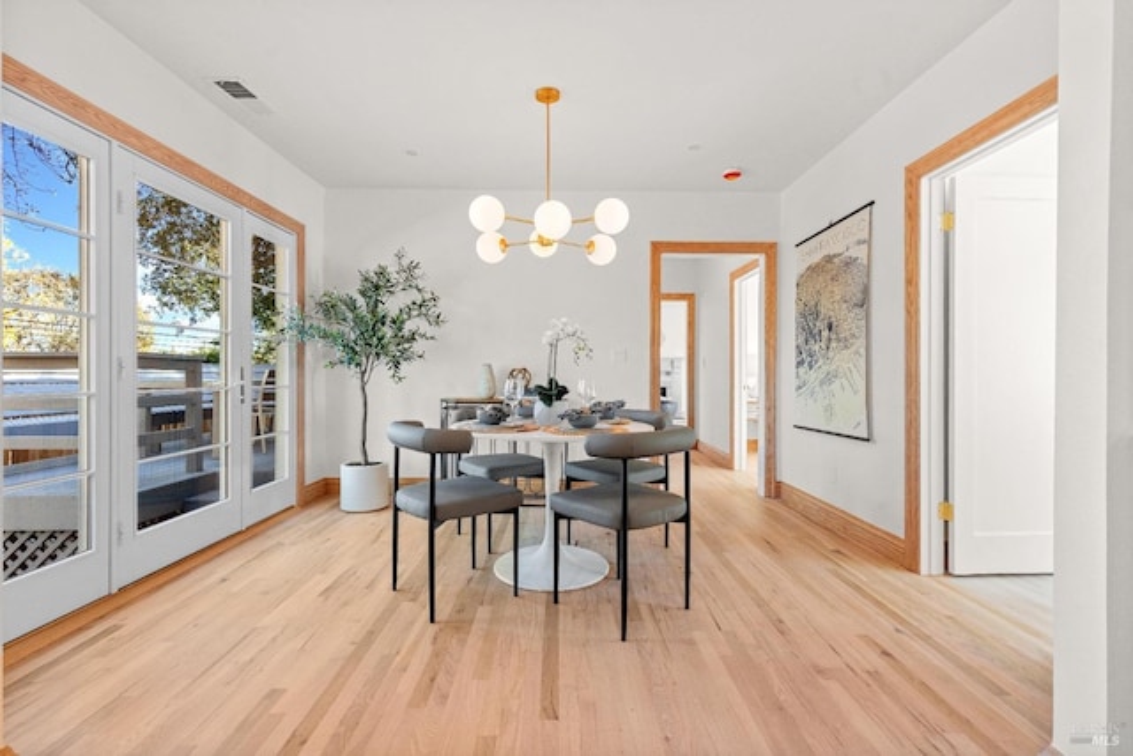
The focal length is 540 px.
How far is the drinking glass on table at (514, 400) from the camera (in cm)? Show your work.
Endpoints: (514, 377), (514, 419)
Real span ≈ 26.5 cm
Apparent span = 419 − 377 = 42 px
Distance = focal length × real span ÷ apparent span = 540 × 26.5 ÷ 42 = 340.7 cm
